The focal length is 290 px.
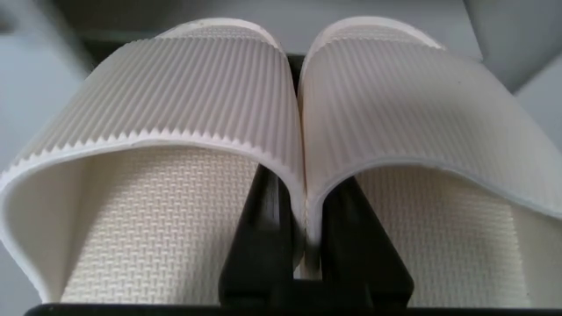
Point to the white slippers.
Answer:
[176, 114]

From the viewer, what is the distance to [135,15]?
299 millimetres
